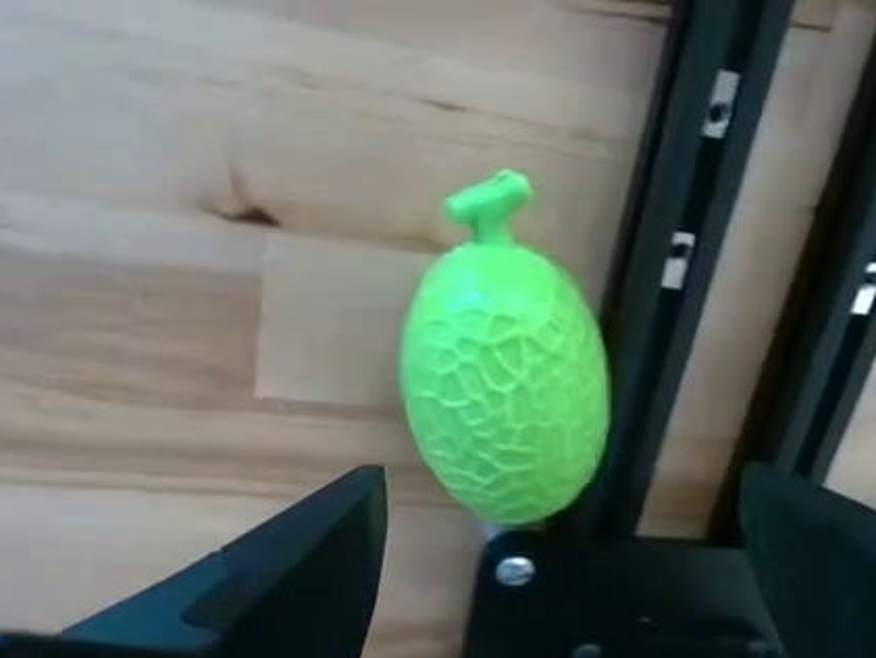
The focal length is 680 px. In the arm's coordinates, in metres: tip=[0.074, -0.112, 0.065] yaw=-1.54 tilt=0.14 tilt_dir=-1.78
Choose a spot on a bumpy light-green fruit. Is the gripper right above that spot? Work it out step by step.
Bumpy light-green fruit: at (502, 367)
Where the gripper would land: (531, 403)
Offset right in the picture ~ -0.006 m
Offset up in the picture ~ 0.007 m
Picture right, in the arm's axes = (cos(yaw), sin(yaw)) = (cos(-1.54), sin(-1.54)) = (0.031, -1.000)
Picture up, in the arm's axes = (-sin(yaw), cos(yaw)) = (1.000, 0.031)
Move = offset right * picture right + offset up * picture up = -0.006 * (0.031, -1.000) + 0.007 * (1.000, 0.031) = (0.007, 0.006) m
Goal = tip + move = (0.074, -0.112) + (0.007, 0.006) = (0.081, -0.106) m
Length of the move = sqrt(0.007**2 + 0.006**2) = 0.009 m
Lined up (within 0.02 m)? 0.009 < 0.02, so yes
